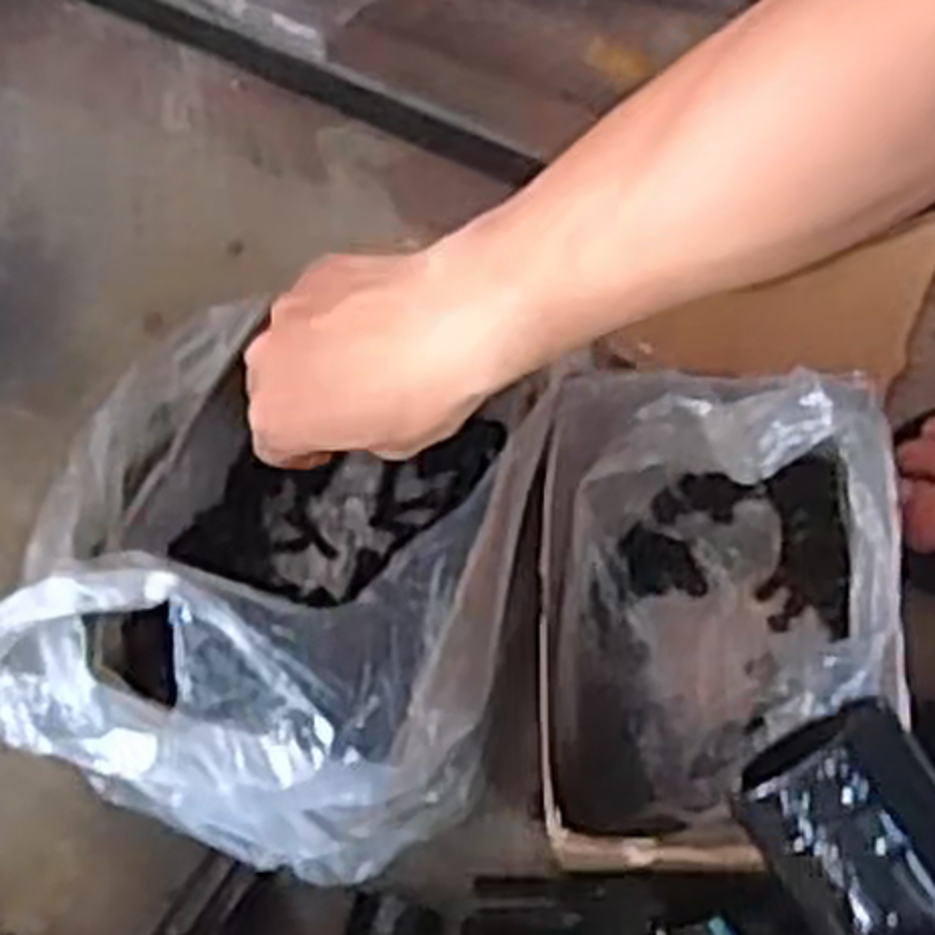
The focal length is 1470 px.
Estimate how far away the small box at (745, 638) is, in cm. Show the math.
Edges: (716, 376), (716, 870)
Real size ≈ 21.4 cm
Apparent size = 870 - 376 = 494 px
Distance = focal length × real size / apparent size = 1470 × 21.4 / 494 = 63.7 cm
